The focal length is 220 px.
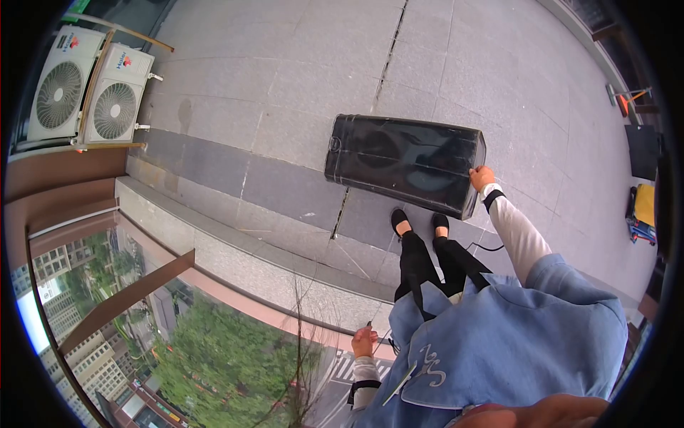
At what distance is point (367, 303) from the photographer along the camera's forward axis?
3.353 ft

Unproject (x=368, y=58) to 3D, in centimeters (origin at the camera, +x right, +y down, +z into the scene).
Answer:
(16.0, -80.3, 98.3)

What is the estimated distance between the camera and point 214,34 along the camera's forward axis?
41.07 inches

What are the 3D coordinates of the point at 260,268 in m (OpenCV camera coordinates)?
(-0.407, 0.317, 1.053)

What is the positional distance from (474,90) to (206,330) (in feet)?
33.536

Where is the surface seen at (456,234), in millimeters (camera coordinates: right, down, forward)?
(616, 145, 1021)

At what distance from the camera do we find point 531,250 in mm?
252

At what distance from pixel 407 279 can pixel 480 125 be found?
93.0cm

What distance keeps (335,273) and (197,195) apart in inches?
41.36

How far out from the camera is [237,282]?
3.595ft

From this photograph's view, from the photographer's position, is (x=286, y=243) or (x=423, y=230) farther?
(x=286, y=243)

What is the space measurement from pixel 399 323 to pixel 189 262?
1.225 meters

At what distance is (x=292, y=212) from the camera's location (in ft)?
3.977

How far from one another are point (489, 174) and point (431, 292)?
0.326 metres

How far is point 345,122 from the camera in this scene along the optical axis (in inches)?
32.32

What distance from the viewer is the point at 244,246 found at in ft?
3.744

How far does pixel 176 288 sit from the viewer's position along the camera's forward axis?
858.4cm

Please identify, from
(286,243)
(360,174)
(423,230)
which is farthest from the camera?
(286,243)

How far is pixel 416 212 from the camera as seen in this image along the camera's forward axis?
108.4 centimetres

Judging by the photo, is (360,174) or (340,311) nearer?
(360,174)

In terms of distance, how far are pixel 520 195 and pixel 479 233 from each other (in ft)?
1.208

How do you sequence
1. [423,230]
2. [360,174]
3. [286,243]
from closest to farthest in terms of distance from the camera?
[360,174] < [423,230] < [286,243]

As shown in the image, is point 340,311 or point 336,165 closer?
point 336,165
